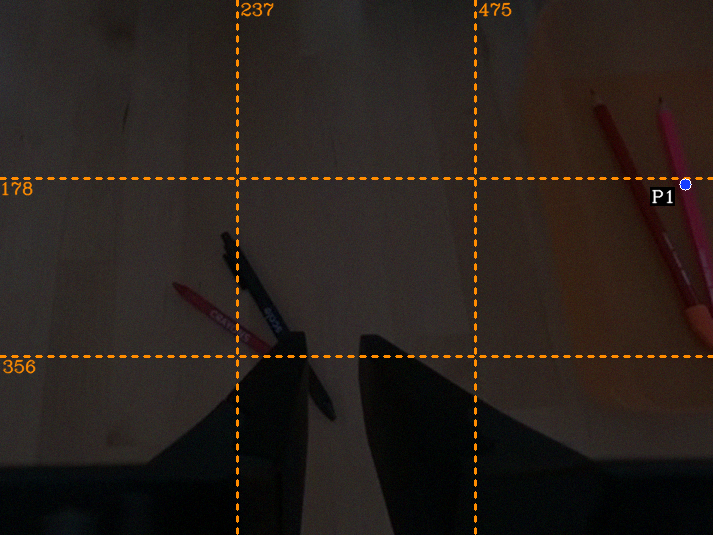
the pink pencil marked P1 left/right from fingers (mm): right 249
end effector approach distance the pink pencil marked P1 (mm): 229
